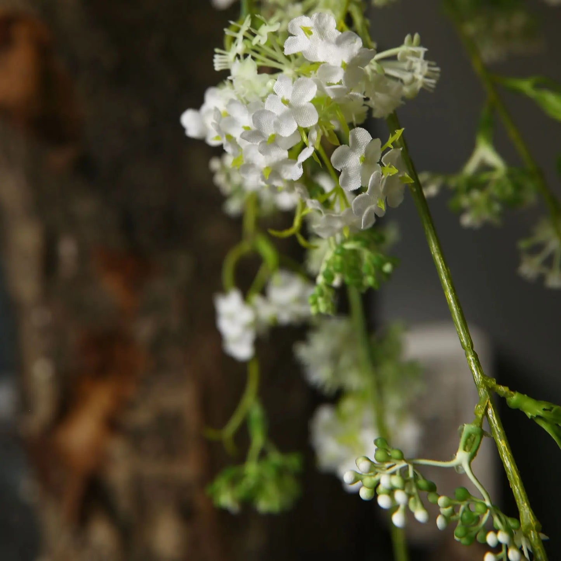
1. Estimate, in the real 3D scene, the distance from the small white blossom near [235, 325] to the cluster of green buds near [259, 473].
a. 2 inches b. 1 inch
a
2. Let me know the depth of the white flower near [350, 436].
a. 15 inches b. 7 inches c. 29 inches d. 4 inches
a
3. How far is point [271, 113] from me, looking through this camera?
a. 15 inches b. 9 inches
b
4. Identify the one closer to the camera: point [513, 311] or the cluster of green buds near [259, 473].
a. the cluster of green buds near [259, 473] b. point [513, 311]
a
